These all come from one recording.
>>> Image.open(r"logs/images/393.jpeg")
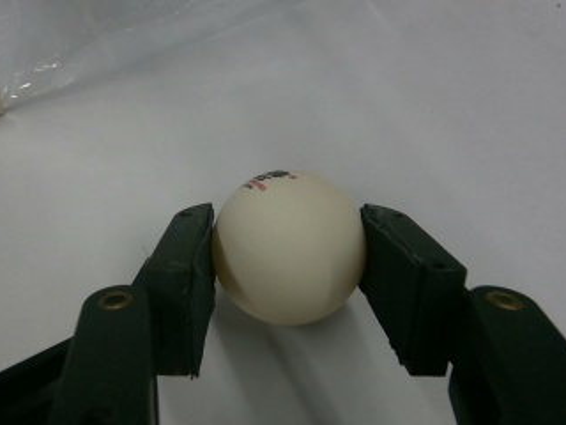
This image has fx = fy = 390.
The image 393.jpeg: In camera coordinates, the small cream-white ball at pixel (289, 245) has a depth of 71mm.
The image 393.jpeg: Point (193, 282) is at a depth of 66mm.
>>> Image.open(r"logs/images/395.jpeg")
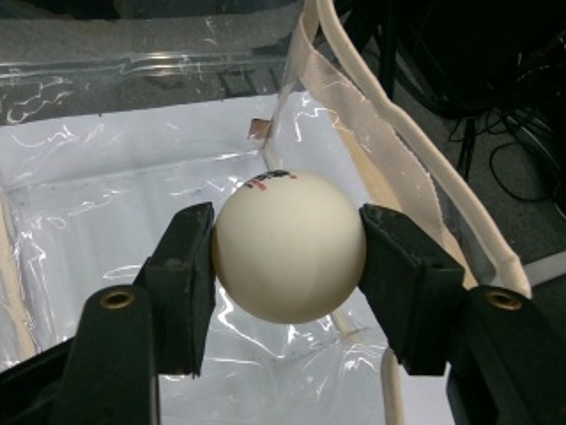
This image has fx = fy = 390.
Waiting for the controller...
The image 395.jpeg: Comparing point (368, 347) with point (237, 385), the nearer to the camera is point (237, 385).
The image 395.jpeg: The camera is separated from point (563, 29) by 1417mm.
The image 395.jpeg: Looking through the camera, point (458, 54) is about 1376mm away.
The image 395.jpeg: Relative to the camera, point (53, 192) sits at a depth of 311mm.
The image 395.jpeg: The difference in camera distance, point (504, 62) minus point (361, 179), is 885mm.
